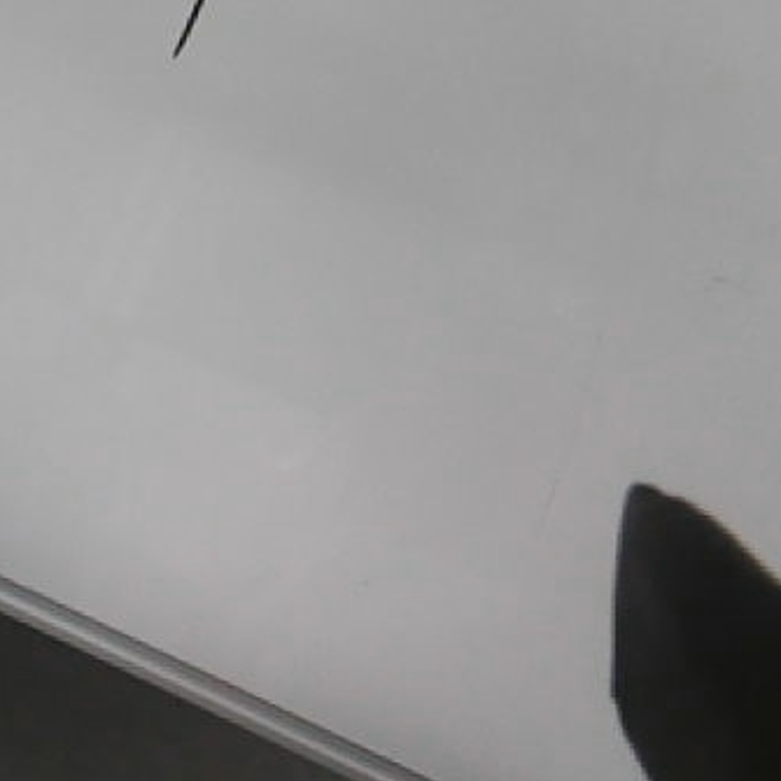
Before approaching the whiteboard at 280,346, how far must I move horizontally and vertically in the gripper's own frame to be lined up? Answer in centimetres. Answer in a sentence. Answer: Move the gripper 0.7 cm right and 9.2 cm down.
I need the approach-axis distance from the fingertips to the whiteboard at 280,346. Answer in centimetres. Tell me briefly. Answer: Estimated 29.8 cm.
